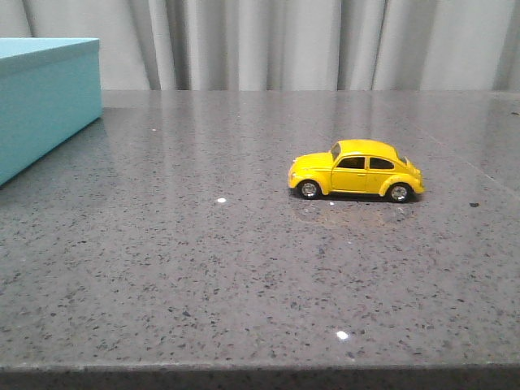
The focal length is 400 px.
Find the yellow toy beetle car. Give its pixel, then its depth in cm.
(374, 167), 30.3 cm
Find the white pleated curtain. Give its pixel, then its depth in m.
(147, 45), 0.791 m
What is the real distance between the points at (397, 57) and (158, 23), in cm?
44.0
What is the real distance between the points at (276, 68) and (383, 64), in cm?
21.0
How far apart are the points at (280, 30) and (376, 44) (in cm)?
19.0
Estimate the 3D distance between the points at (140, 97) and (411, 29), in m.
0.52
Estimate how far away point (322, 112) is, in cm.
76.1
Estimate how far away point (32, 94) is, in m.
0.37
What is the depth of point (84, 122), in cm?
48.8
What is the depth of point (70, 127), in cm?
45.5
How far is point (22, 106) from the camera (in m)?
0.35
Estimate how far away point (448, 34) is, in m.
0.77
